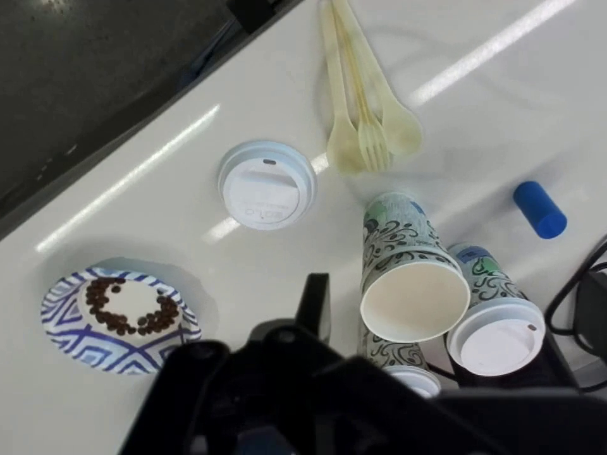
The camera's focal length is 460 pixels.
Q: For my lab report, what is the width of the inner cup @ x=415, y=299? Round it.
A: It measures about 8 centimetres.
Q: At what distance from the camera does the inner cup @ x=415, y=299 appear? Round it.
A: 36 centimetres or so.
